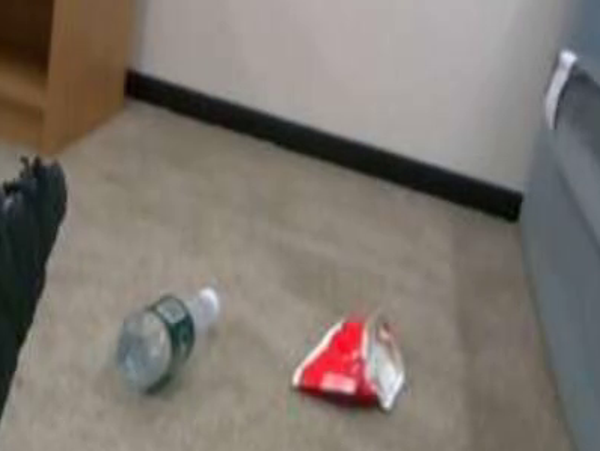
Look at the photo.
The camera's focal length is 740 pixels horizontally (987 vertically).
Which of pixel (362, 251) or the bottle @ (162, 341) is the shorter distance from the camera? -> The bottle @ (162, 341).
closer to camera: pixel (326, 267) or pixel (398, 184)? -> Pixel (326, 267).
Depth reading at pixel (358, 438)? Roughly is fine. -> 31 inches.
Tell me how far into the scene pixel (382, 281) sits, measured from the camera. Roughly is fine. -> 44 inches.
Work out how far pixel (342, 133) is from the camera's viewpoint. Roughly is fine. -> 59 inches.
